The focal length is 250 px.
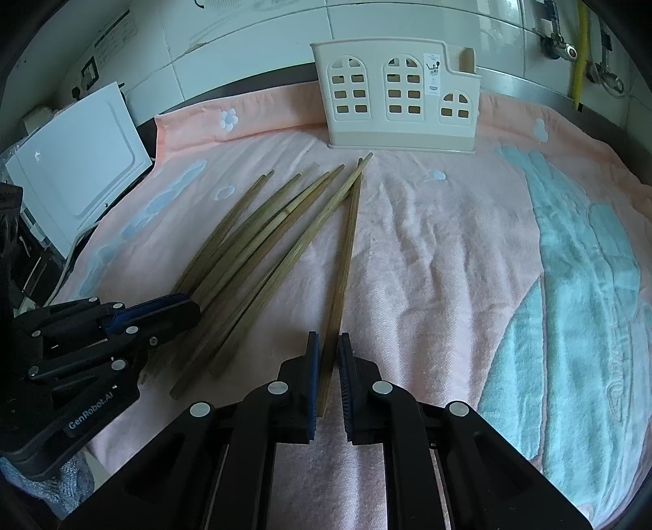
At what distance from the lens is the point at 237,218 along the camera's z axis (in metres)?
0.217

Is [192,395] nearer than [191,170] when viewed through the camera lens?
Yes

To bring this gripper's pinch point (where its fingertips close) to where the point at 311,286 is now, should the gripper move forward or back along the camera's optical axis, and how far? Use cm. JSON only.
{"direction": "forward", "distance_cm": 2.7}

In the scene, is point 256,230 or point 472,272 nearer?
point 472,272

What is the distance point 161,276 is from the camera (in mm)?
188

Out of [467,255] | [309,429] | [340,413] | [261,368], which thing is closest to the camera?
[309,429]

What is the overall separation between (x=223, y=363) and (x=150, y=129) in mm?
607

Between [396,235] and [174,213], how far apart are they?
25.3 centimetres

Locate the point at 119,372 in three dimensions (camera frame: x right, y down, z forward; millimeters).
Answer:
(-82, 38, 70)

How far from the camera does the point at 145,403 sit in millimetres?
117

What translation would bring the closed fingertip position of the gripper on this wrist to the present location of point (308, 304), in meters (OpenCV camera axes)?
(-0.011, -0.021, 0.019)

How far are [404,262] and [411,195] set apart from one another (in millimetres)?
81

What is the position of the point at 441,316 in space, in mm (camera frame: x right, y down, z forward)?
(64, 22, 127)

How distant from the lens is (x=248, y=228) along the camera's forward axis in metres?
0.204

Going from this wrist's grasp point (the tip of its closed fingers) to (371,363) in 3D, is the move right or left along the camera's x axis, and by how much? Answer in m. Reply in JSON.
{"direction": "right", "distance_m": 0.018}

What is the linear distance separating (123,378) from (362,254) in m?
0.153

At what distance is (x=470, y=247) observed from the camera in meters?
0.154

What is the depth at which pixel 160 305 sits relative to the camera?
0.128 m

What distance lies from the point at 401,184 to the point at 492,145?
20.7 cm

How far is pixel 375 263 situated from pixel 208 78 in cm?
49.9

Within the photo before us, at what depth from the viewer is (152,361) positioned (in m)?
0.135

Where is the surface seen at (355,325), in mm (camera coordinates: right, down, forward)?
(17, 26, 133)

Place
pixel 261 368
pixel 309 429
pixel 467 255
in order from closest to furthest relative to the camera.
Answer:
pixel 309 429
pixel 261 368
pixel 467 255

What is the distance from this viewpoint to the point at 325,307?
0.477 feet

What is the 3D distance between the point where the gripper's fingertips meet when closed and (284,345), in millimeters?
24

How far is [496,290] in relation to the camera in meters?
0.130
